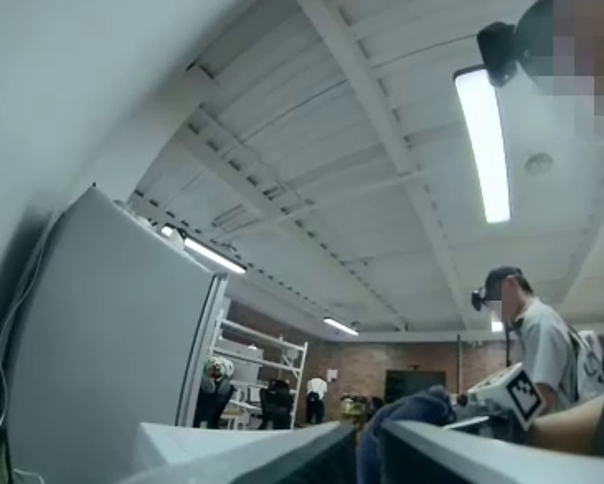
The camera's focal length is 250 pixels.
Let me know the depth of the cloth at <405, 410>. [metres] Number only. 0.199
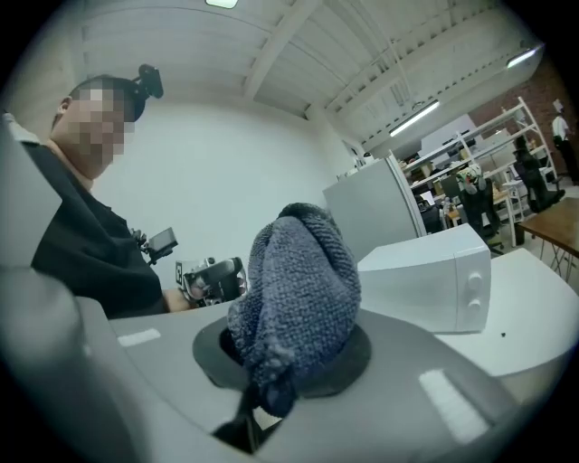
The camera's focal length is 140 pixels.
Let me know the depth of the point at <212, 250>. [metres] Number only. 0.611
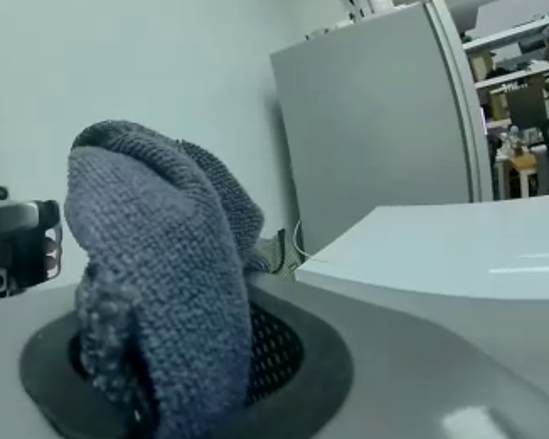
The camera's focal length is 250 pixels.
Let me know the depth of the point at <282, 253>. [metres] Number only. 0.747
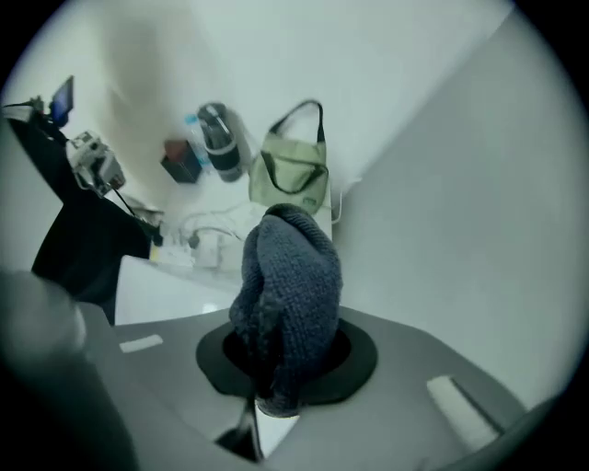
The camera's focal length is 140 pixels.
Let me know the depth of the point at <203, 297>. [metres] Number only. 0.322
